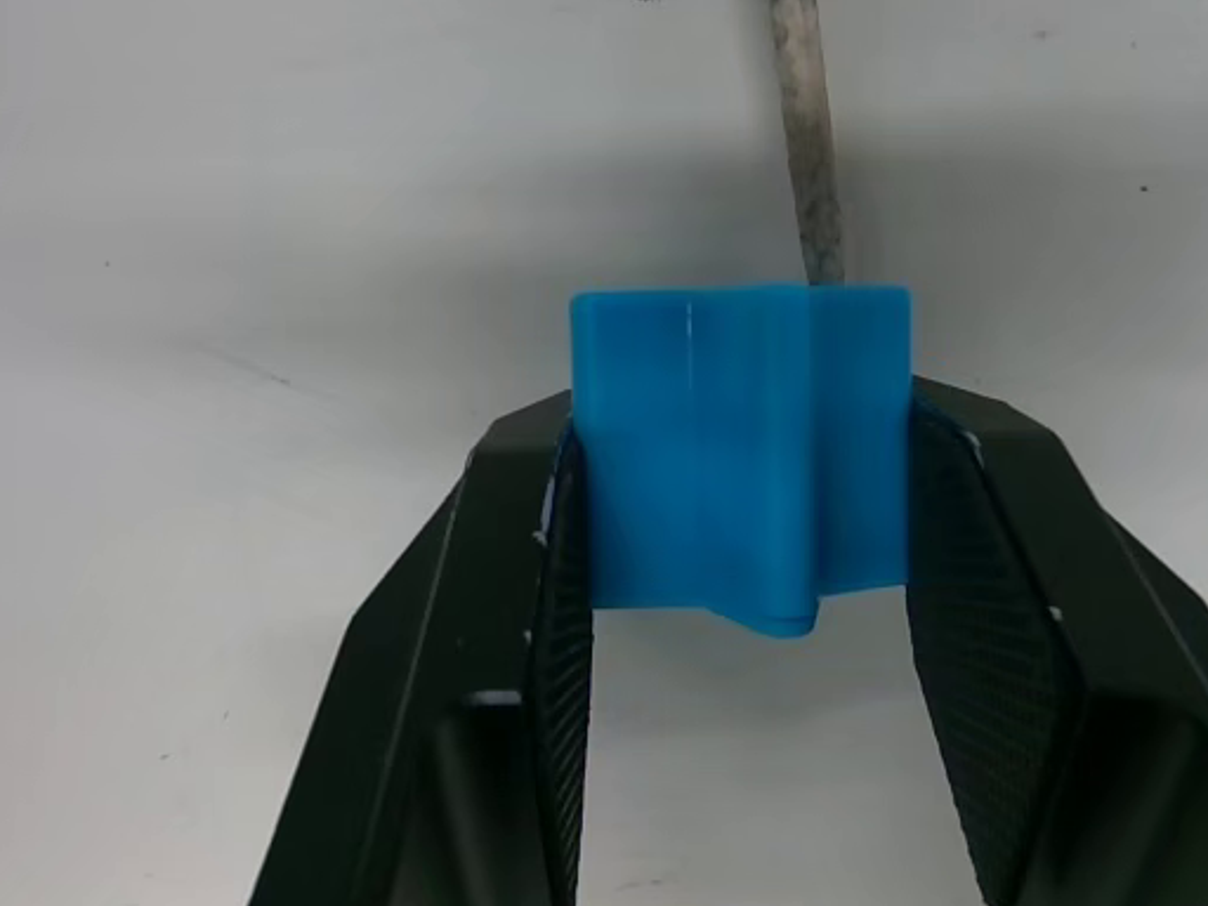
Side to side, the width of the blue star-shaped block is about three centimetres.
